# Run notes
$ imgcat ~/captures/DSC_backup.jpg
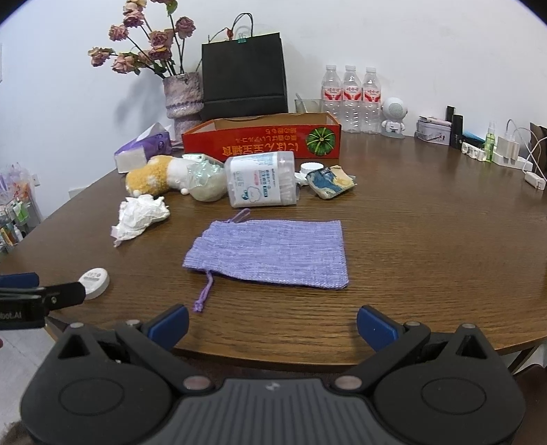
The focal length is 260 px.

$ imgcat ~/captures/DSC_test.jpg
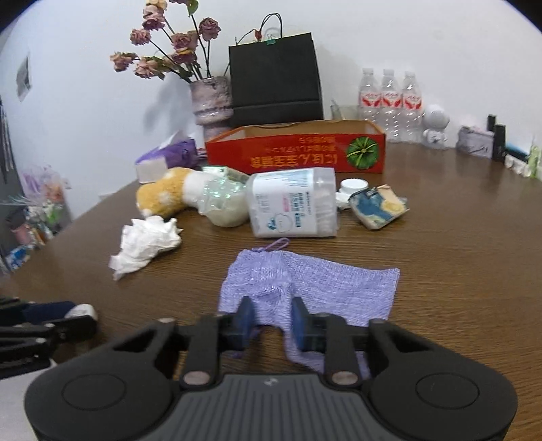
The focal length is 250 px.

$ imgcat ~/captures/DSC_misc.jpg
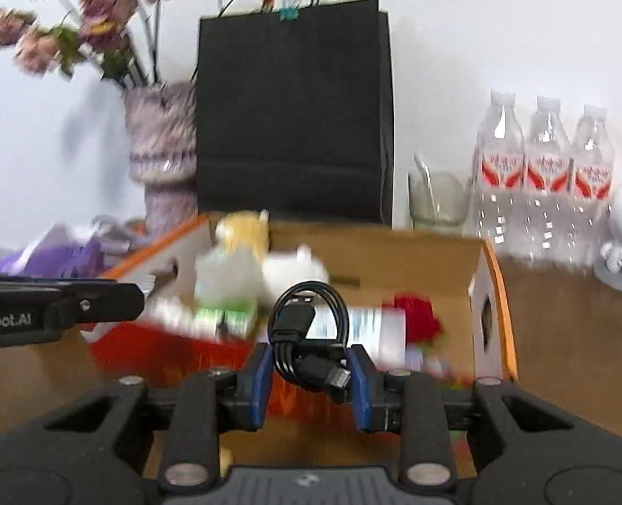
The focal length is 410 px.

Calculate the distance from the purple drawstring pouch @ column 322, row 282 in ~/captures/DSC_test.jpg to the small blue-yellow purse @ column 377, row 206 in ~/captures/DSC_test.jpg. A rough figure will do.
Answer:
About 13 centimeters apart.
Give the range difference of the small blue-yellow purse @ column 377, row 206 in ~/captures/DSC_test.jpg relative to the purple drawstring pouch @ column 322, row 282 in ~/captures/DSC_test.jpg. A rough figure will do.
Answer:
by 7 centimeters
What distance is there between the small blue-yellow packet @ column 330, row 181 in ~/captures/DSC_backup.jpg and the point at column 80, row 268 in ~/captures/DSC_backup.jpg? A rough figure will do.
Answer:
Straight line: 35 centimeters.
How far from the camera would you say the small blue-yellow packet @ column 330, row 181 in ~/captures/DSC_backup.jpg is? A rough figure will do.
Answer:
The depth is 35 centimeters.
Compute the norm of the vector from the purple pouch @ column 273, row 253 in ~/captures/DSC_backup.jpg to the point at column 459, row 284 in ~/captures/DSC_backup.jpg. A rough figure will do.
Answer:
About 18 centimeters apart.
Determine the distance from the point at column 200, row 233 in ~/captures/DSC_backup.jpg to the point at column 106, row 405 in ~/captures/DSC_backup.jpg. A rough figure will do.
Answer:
I get 26 centimeters.
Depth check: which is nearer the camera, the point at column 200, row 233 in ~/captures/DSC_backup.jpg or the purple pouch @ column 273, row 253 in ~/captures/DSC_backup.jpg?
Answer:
It looks like the purple pouch @ column 273, row 253 in ~/captures/DSC_backup.jpg is nearer.
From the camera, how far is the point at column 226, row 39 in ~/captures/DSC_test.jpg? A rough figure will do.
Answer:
The camera is 63 centimeters from the point at column 226, row 39 in ~/captures/DSC_test.jpg.
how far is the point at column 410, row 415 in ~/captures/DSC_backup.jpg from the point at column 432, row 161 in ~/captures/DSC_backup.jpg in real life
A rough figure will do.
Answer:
Somewhere around 62 centimeters.
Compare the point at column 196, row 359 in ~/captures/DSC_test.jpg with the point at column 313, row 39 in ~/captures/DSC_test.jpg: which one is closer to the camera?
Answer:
It looks like the point at column 196, row 359 in ~/captures/DSC_test.jpg is nearer.
